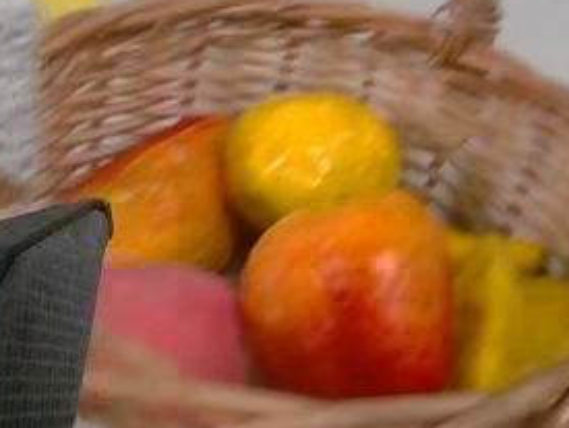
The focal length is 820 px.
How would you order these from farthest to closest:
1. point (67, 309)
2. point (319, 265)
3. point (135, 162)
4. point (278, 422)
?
point (135, 162) → point (319, 265) → point (278, 422) → point (67, 309)

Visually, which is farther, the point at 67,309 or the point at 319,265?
the point at 319,265

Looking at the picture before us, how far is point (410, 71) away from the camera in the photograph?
0.284 m

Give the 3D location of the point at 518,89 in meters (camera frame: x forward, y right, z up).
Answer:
(0.262, 0.076, 0.041)

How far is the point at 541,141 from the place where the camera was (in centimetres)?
25.6

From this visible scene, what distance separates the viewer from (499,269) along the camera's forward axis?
0.722 ft

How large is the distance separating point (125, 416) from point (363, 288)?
72 millimetres

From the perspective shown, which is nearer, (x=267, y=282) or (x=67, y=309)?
(x=67, y=309)

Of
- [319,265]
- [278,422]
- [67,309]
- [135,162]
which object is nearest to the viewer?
[67,309]

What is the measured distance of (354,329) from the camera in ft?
0.606

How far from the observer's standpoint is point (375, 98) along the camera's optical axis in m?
0.296

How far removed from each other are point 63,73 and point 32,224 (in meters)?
0.181

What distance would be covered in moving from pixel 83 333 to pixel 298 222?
0.370 feet

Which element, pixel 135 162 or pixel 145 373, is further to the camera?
pixel 135 162

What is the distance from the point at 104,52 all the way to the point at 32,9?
0.490ft

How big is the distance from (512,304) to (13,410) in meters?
0.156

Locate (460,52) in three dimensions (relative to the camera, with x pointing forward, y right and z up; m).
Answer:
(0.270, 0.059, 0.054)

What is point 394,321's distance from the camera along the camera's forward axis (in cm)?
18.6

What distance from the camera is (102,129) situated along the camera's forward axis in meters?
0.277

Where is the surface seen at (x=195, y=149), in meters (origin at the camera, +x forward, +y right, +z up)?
(0.268, -0.029, 0.021)

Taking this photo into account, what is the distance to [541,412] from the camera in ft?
0.476

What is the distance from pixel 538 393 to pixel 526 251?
0.105m

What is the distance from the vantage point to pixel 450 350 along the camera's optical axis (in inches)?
7.78
